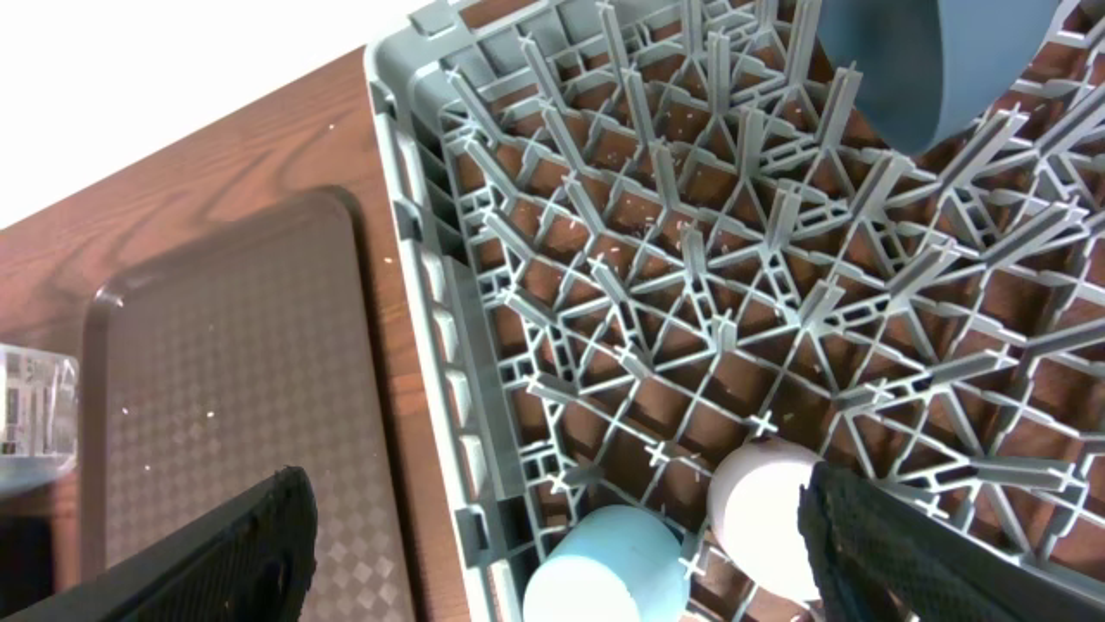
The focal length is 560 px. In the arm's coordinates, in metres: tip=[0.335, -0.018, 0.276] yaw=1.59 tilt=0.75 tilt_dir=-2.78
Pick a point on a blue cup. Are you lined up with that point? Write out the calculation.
Blue cup: pixel (612, 579)
Spot straight below the gripper: (678, 477)
Offset right in the image ≈ -0.026 m
Offset up in the image ≈ -0.045 m
Image right, in the arm's axes = (cos(yaw), sin(yaw)) = (cos(1.59), sin(1.59)) = (-0.019, 1.000)
Image up, in the arm's axes = (-sin(yaw), cos(yaw)) = (-1.000, -0.019)
Move = offset right · image right + offset up · image up = -0.026 · (-0.019, 1.000) + (-0.045) · (-1.000, -0.019) = (0.045, -0.025) m
New position = tip + move = (0.335, -0.018) + (0.045, -0.025) = (0.380, -0.043) m
Length of the move = √(0.045² + (-0.025)²) = 0.051 m
Lined up (within 0.02 m)? 0.051 ≥ 0.02, so no
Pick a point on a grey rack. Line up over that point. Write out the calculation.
Grey rack: pixel (703, 279)
Spot straight below the gripper: (678, 477)
Offset right in the image ≈ 0.022 m
Offset up in the image ≈ 0.125 m
Image right, in the arm's axes = (cos(yaw), sin(yaw)) = (cos(1.59), sin(1.59)) = (-0.019, 1.000)
Image up, in the arm's axes = (-sin(yaw), cos(yaw)) = (-1.000, -0.019)
Move = offset right · image right + offset up · image up = 0.022 · (-0.019, 1.000) + 0.125 · (-1.000, -0.019) = (-0.125, 0.020) m
New position = tip + move = (0.335, -0.018) + (-0.125, 0.020) = (0.210, 0.002) m
Length of the move = √((-0.125)² + 0.020²) = 0.127 m
Already lined up (within 0.02 m)? 0.127 ≥ 0.02, so no
